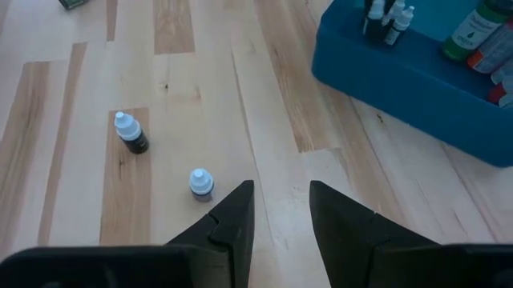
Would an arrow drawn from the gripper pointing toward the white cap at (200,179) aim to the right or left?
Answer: left
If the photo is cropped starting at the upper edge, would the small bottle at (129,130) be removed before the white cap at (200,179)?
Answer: yes
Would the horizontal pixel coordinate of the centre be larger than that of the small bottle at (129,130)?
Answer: yes
